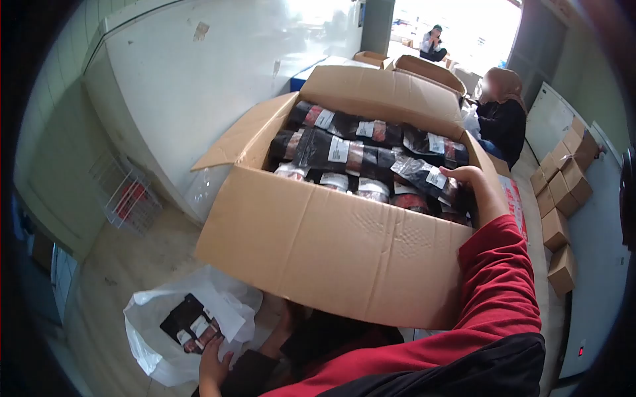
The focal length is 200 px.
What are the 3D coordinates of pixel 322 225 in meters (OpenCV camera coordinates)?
(-0.004, 0.044, 0.342)

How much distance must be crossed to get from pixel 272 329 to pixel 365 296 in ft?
1.424

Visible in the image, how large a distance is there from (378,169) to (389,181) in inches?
1.70

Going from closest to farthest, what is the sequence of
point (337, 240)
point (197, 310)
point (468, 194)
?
point (337, 240)
point (468, 194)
point (197, 310)

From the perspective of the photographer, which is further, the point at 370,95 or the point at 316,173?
the point at 370,95

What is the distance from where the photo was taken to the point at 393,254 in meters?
0.319

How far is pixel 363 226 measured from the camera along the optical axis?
342mm

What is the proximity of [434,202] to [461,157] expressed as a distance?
21.1 centimetres

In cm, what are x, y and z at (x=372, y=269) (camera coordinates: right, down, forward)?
(7.7, 11.3, 31.0)

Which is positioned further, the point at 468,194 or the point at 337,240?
the point at 468,194

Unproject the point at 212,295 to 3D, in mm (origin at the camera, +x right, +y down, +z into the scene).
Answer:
(-219, 185, 318)

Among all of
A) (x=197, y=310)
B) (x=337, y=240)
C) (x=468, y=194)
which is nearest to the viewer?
(x=337, y=240)

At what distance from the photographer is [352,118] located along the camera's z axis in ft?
2.168

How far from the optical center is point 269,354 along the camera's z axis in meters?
0.485

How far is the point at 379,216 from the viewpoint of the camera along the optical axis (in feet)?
1.156

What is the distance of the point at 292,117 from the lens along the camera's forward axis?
0.618m

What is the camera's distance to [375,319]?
27.6 cm

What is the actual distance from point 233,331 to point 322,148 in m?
0.491

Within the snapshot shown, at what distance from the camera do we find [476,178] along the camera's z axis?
351 mm

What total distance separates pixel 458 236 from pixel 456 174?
180 millimetres

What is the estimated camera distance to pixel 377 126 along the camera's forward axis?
60.3cm

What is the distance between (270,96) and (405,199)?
2.290 feet
